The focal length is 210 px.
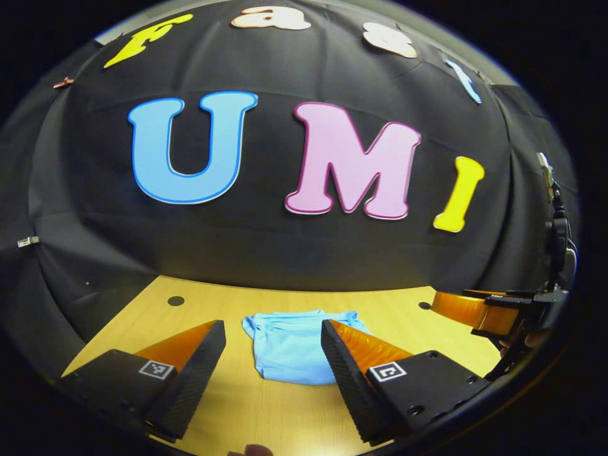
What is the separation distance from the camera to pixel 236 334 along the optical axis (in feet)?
1.310

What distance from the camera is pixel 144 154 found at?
0.346 meters

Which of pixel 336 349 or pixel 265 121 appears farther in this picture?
pixel 265 121

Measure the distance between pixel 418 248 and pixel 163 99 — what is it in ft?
2.843

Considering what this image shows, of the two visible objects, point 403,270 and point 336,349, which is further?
point 403,270

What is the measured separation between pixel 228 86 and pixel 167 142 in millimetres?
210

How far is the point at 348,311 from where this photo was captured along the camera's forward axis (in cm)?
53.7

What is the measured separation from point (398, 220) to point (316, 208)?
0.238 m

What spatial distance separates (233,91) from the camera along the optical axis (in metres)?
0.347

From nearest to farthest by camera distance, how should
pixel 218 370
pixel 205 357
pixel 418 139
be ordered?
pixel 205 357 < pixel 218 370 < pixel 418 139

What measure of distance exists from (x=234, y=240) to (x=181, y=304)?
0.269 metres

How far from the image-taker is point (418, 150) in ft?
1.487

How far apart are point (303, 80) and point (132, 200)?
1.842 feet

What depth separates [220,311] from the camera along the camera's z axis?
47.0 centimetres

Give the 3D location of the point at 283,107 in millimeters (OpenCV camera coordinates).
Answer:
(-36, -314, 388)

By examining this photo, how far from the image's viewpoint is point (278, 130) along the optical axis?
1.335ft

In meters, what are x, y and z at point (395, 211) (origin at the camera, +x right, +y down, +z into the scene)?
(0.251, -0.050, 0.514)

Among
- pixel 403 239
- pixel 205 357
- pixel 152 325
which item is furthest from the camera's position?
pixel 403 239

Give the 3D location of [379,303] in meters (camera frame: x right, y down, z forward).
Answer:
(0.248, 0.269, 0.579)

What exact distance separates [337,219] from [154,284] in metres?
0.620

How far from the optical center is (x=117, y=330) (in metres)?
0.273

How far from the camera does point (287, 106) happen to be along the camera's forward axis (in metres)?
0.388
